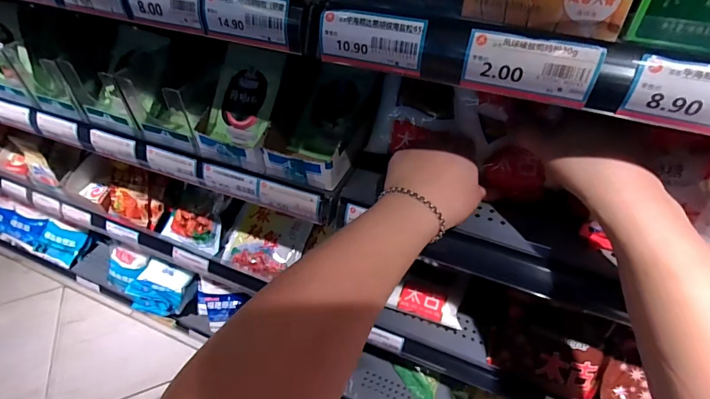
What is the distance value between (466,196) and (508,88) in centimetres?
11.5

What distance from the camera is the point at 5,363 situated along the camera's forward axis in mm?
880

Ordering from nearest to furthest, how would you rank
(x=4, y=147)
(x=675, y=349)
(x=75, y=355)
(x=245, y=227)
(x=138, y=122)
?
(x=675, y=349) < (x=138, y=122) < (x=245, y=227) < (x=4, y=147) < (x=75, y=355)

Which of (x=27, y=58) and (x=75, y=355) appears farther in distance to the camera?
(x=75, y=355)

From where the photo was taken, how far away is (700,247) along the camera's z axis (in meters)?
0.253

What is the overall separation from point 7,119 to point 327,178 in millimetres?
514

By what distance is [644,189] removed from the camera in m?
0.265

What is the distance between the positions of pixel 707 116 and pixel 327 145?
0.340 metres

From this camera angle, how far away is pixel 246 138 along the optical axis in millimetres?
436

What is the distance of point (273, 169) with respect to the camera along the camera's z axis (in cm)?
43.1

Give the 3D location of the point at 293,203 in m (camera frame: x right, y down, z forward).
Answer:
(-0.069, 0.005, 0.432)

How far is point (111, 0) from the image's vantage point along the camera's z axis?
0.339 m

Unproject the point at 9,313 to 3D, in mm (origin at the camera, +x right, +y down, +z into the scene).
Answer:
(-871, 286, 968)

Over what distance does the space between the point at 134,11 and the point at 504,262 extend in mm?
411

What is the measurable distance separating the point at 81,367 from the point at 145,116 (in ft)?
2.481

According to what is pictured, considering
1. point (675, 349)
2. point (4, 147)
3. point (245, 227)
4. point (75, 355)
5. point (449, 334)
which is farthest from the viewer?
point (75, 355)

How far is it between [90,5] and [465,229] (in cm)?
41.3

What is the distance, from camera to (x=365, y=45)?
0.273 m

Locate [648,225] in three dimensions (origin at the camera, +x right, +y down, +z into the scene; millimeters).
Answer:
(197, 18, 259)

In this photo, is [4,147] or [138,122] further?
[4,147]

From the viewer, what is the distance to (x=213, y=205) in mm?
663

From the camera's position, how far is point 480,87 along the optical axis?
261 mm

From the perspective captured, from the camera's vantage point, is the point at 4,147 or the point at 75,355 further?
the point at 75,355
